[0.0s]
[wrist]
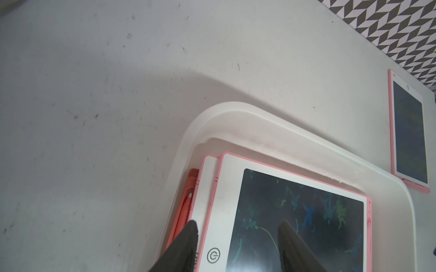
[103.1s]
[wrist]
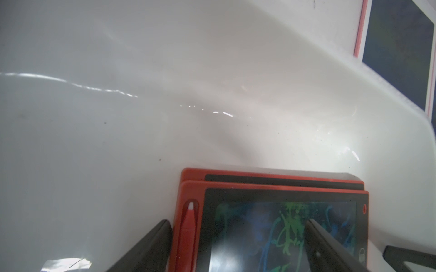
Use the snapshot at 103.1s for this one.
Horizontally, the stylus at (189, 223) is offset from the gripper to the left.
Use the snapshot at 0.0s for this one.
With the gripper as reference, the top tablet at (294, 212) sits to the right.
